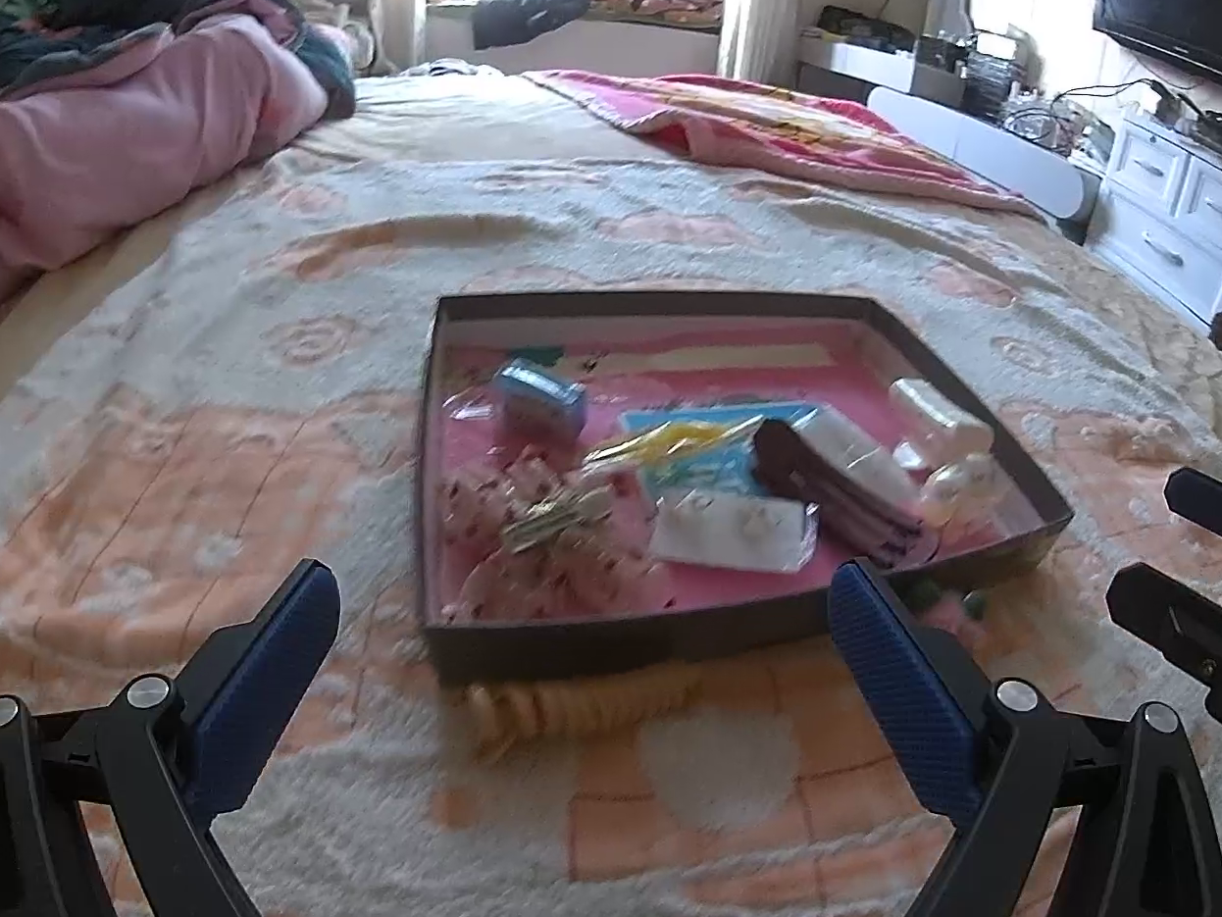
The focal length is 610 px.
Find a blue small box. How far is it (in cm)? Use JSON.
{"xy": [539, 403], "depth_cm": 28.2}
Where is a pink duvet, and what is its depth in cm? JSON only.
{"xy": [115, 142], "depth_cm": 46.6}
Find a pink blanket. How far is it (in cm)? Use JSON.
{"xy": [708, 120], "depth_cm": 77.2}
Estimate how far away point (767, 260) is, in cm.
53.1
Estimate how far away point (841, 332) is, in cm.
40.4
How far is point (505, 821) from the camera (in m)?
0.151
